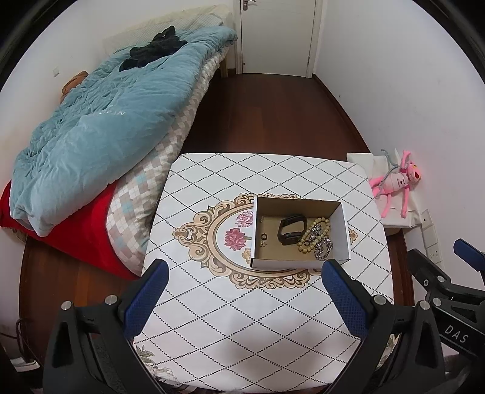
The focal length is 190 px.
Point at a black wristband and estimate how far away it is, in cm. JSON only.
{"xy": [288, 238], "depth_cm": 34.8}
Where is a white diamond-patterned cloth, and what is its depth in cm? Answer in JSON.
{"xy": [226, 326], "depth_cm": 29.1}
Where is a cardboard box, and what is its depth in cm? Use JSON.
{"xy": [268, 216], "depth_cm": 40.1}
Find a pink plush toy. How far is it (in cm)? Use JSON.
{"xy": [389, 184], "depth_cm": 69.6}
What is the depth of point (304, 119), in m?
1.32
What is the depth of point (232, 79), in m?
1.73
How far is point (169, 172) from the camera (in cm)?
47.6
